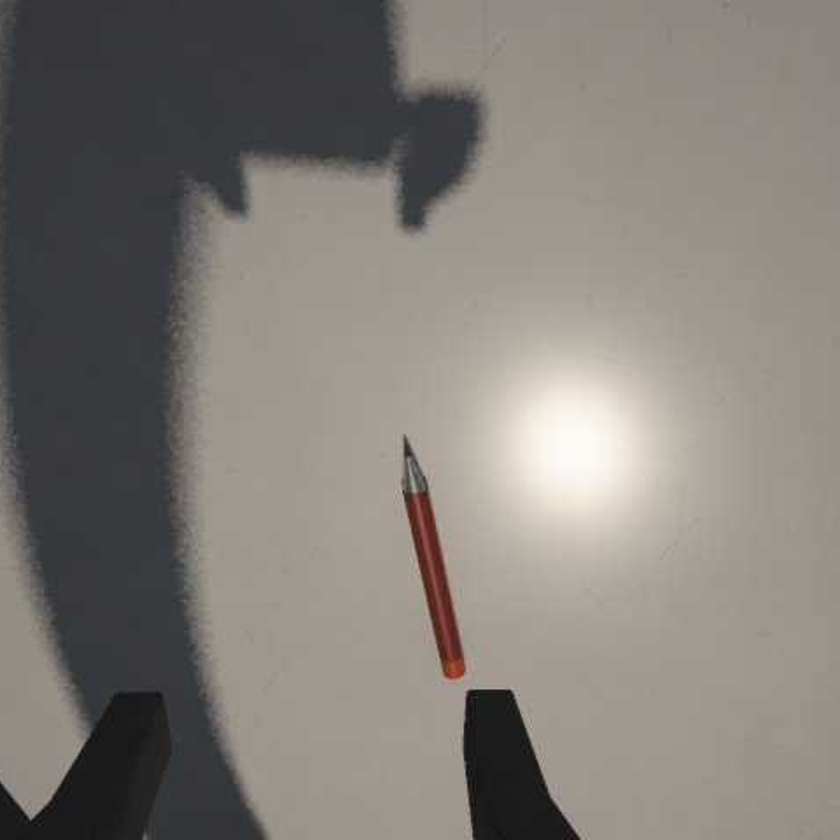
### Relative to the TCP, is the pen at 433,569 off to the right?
yes

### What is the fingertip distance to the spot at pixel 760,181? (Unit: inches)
8 in

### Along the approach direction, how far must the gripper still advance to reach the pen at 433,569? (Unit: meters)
0.13 m

